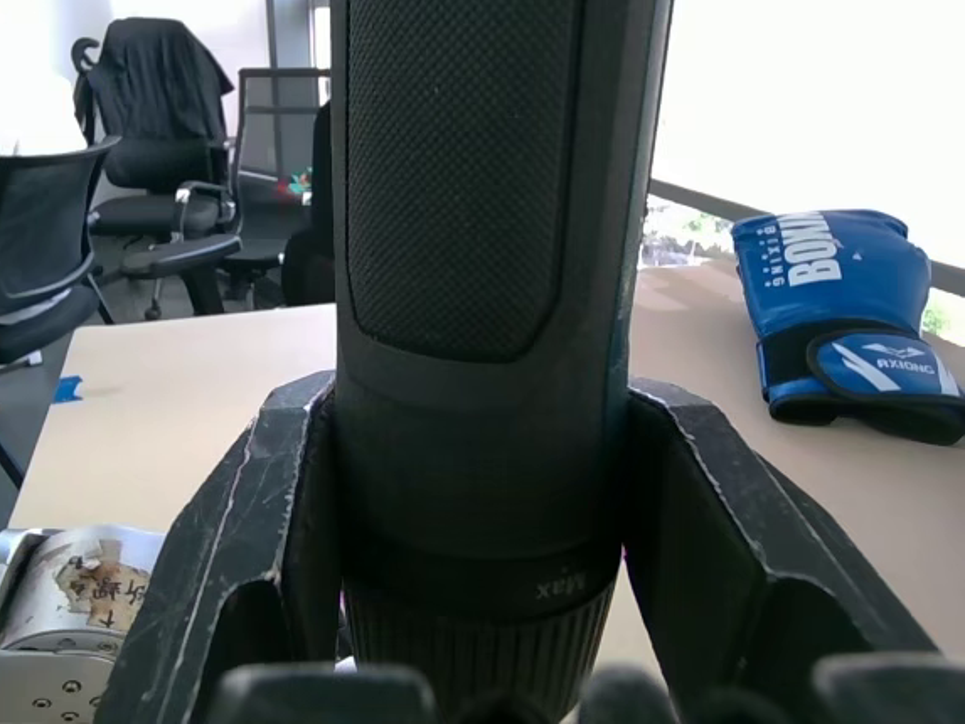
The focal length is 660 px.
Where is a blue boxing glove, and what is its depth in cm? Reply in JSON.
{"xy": [836, 282], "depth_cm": 55.3}
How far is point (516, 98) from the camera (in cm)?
5.9
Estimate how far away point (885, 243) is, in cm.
57.5
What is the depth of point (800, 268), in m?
0.577
